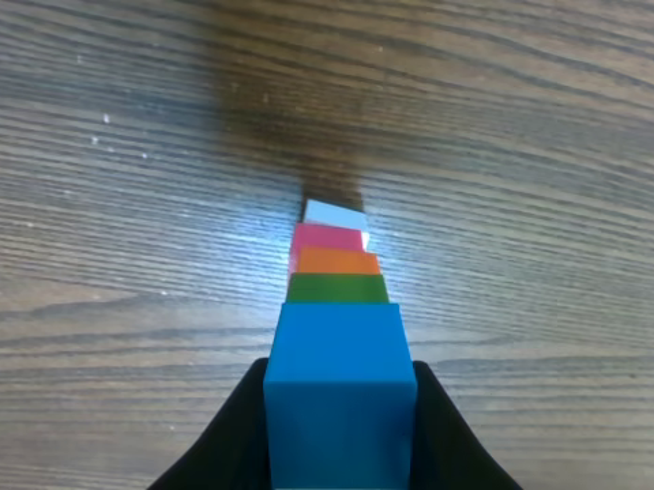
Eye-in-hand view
(1) Does the surface at (x=17, y=144) appear deeper in the image than the surface at (x=86, y=402)?
[A] Yes [B] No
Solution: [B]
(2) depth from camera for the surface at (x=435, y=233)
[A] 0.20 meters [B] 0.36 meters [C] 0.06 meters [D] 0.11 meters
Solution: [A]
(3) Find which of the surface at (x=198, y=414) and the surface at (x=458, y=215) lies farther from the camera.
[A] the surface at (x=198, y=414) [B] the surface at (x=458, y=215)
Solution: [A]
(4) Find the distance between the surface at (x=104, y=444) and the camera.
[A] 0.08 meters [B] 0.14 meters [C] 0.25 meters [D] 0.44 meters
Solution: [C]
(5) What is the distance between the camera and the surface at (x=553, y=347)?
[A] 0.22 meters [B] 0.40 meters
Solution: [A]
(6) Find the distance between the surface at (x=458, y=215) and the surface at (x=553, y=347).
[A] 0.30 meters [B] 0.09 meters [C] 0.17 meters [D] 0.05 meters
Solution: [B]
